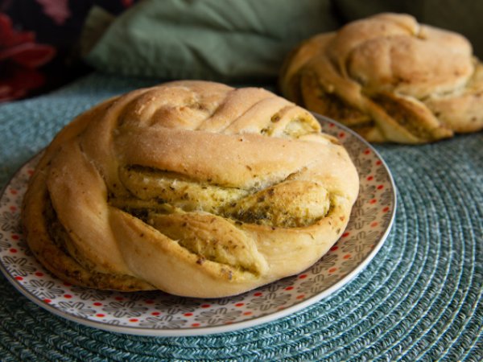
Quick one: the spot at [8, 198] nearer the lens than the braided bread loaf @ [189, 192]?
no
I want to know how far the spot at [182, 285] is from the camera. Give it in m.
0.377 meters
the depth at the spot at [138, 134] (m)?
0.405 meters
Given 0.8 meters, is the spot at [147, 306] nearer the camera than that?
yes
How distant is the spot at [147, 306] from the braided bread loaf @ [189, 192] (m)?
0.059 meters
